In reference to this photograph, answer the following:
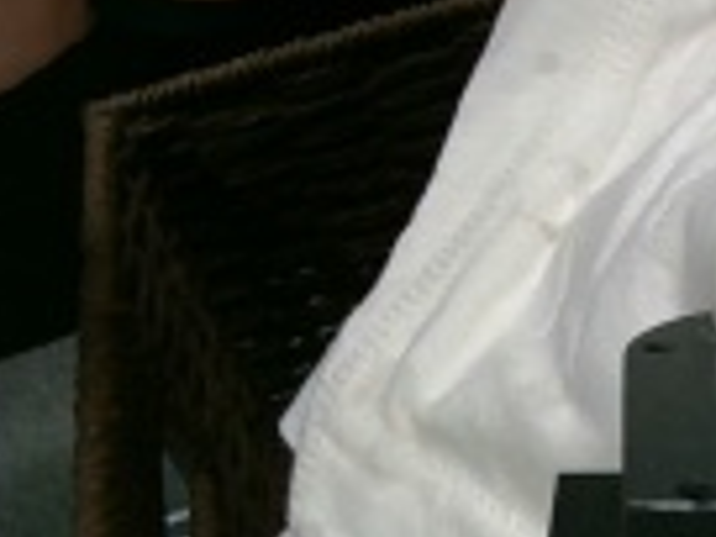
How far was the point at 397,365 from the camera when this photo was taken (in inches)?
6.78

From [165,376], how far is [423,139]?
0.10m

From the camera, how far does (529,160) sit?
0.17 metres

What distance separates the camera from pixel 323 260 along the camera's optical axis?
0.35 meters

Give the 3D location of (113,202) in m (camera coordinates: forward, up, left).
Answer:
(0.288, 0.015, 0.054)

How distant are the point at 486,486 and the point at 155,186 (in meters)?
0.19

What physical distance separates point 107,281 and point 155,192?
68mm

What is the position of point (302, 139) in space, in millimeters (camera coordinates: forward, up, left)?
(323, 34, 13)

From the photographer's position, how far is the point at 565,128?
170mm

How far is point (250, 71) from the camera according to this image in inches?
12.22

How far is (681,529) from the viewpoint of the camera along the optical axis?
74 mm

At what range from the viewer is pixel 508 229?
16.9 centimetres

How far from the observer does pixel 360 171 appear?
33.1 centimetres

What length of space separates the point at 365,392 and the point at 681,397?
0.09m

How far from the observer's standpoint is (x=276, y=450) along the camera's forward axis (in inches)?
14.31

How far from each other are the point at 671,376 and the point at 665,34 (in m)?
0.09

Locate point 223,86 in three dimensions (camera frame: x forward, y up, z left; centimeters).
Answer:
(31.2, 4.6, 3.1)
